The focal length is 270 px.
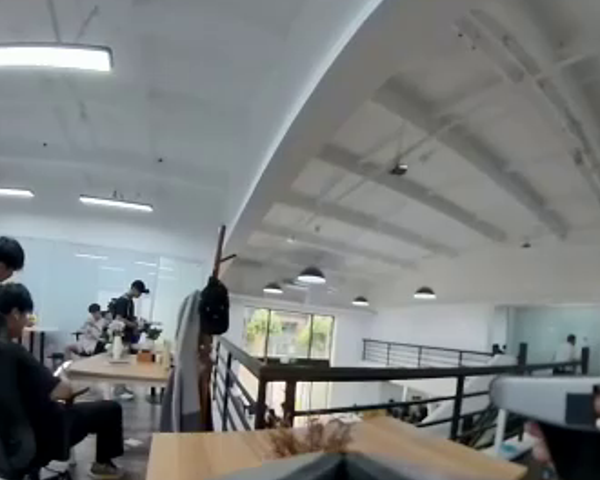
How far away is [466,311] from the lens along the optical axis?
5608 mm

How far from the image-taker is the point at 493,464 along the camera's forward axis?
0.615m

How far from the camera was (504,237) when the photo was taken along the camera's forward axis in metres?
5.231

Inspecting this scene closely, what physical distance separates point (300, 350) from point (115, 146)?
548.6cm

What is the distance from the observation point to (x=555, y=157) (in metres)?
2.751

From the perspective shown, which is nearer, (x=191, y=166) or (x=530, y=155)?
(x=530, y=155)

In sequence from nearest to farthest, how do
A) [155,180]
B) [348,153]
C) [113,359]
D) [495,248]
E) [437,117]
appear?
1. [113,359]
2. [437,117]
3. [348,153]
4. [155,180]
5. [495,248]

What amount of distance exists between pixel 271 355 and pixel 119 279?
3719 mm

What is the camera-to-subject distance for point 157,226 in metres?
5.076

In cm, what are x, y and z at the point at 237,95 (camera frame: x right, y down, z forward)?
(-69.7, -162.3, 304.8)

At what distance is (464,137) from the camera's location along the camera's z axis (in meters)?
3.017

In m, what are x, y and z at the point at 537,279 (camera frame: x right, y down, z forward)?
(5.021, 0.541, 4.633)

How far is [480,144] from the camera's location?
3058 mm

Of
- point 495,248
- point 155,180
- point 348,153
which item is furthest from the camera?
point 495,248

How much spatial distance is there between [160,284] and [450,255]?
6469 millimetres

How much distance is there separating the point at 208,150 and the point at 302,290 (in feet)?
13.311

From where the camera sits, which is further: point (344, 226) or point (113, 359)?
point (344, 226)

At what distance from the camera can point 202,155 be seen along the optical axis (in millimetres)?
4188

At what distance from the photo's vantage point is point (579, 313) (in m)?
4.119

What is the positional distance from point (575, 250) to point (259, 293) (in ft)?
23.815

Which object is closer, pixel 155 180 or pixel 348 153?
pixel 348 153

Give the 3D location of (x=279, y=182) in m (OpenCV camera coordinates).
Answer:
(-0.139, -0.384, 1.886)

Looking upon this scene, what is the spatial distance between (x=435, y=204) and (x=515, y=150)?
5.692 ft
